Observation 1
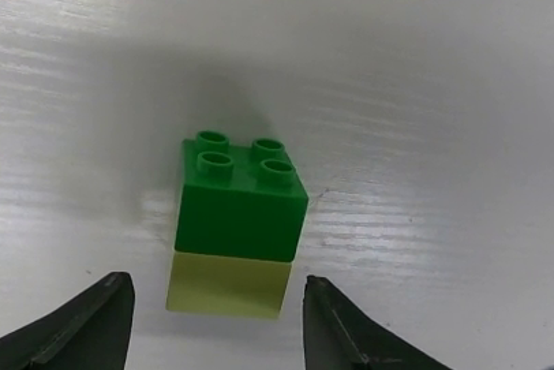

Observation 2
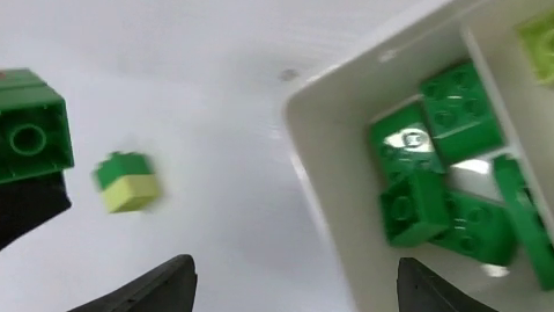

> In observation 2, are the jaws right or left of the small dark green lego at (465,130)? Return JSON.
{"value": "left"}
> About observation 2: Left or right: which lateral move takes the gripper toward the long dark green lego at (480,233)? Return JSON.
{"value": "right"}
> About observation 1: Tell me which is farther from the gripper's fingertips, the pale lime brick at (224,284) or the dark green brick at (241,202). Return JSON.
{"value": "dark green brick"}
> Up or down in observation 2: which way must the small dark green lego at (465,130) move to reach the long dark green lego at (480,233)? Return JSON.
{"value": "down"}
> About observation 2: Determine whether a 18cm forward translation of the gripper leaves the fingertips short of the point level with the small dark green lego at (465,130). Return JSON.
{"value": false}
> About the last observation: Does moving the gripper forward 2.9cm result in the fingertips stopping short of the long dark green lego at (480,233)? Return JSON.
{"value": true}
